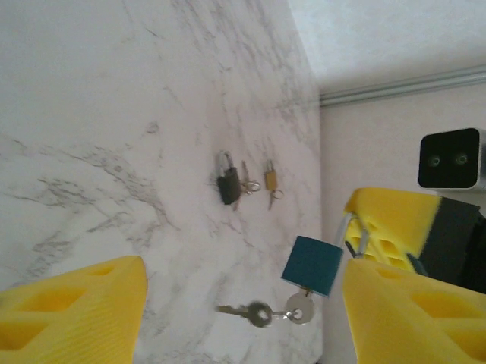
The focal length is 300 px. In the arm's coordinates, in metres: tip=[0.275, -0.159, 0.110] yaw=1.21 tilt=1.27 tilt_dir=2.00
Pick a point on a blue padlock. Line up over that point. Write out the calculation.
Blue padlock: pixel (313, 264)
Going straight down, the gripper lands at: (45, 263)
Offset right in the picture ~ 0.064 m
Offset up in the picture ~ 0.001 m
Picture right, in the arm's axes = (cos(yaw), sin(yaw)) = (cos(1.21), sin(1.21)) = (0.353, 0.936)
Picture up, in the arm's axes = (-sin(yaw), cos(yaw)) = (-0.936, 0.353)
Move = offset right * picture right + offset up * picture up = 0.064 * (0.353, 0.936) + 0.001 * (-0.936, 0.353) = (0.022, 0.060) m
New position = tip + move = (0.275, -0.159) + (0.022, 0.060) = (0.297, -0.099) m
Length of the move = sqrt(0.022**2 + 0.060**2) = 0.064 m
Already lined up (within 0.02 m)? 0.064 >= 0.02, so no
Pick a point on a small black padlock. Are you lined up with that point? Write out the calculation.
Small black padlock: pixel (228, 184)
Going straight down, the gripper lands at: (45, 263)
Offset right in the picture ~ 0.157 m
Offset up in the picture ~ 0.069 m
Picture right, in the arm's axes = (cos(yaw), sin(yaw)) = (cos(1.21), sin(1.21)) = (0.353, 0.936)
Picture up, in the arm's axes = (-sin(yaw), cos(yaw)) = (-0.936, 0.353)
Move = offset right * picture right + offset up * picture up = 0.157 * (0.353, 0.936) + 0.069 * (-0.936, 0.353) = (-0.009, 0.171) m
New position = tip + move = (0.275, -0.159) + (-0.009, 0.171) = (0.266, 0.012) m
Length of the move = sqrt((-0.009)**2 + 0.171**2) = 0.171 m
Lined up (within 0.02 m)? 0.171 >= 0.02, so no
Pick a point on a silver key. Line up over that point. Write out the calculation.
Silver key: pixel (301, 308)
Going straight down, the gripper lands at: (45, 263)
Offset right in the picture ~ 0.061 m
Offset up in the picture ~ -0.020 m
Picture right, in the arm's axes = (cos(yaw), sin(yaw)) = (cos(1.21), sin(1.21)) = (0.353, 0.936)
Picture up, in the arm's axes = (-sin(yaw), cos(yaw)) = (-0.936, 0.353)
Move = offset right * picture right + offset up * picture up = 0.061 * (0.353, 0.936) + (-0.020) * (-0.936, 0.353) = (0.040, 0.050) m
New position = tip + move = (0.275, -0.159) + (0.040, 0.050) = (0.315, -0.109) m
Length of the move = sqrt(0.040**2 + 0.050**2) = 0.064 m
Already lined up (within 0.02 m)? 0.064 >= 0.02, so no
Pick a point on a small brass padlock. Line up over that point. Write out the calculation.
Small brass padlock: pixel (270, 176)
Going straight down, the gripper lands at: (45, 263)
Offset right in the picture ~ 0.288 m
Offset up in the picture ~ 0.107 m
Picture right, in the arm's axes = (cos(yaw), sin(yaw)) = (cos(1.21), sin(1.21)) = (0.353, 0.936)
Picture up, in the arm's axes = (-sin(yaw), cos(yaw)) = (-0.936, 0.353)
Move = offset right * picture right + offset up * picture up = 0.288 * (0.353, 0.936) + 0.107 * (-0.936, 0.353) = (0.002, 0.307) m
New position = tip + move = (0.275, -0.159) + (0.002, 0.307) = (0.277, 0.148) m
Length of the move = sqrt(0.002**2 + 0.307**2) = 0.307 m
Already lined up (within 0.02 m)? 0.307 >= 0.02, so no
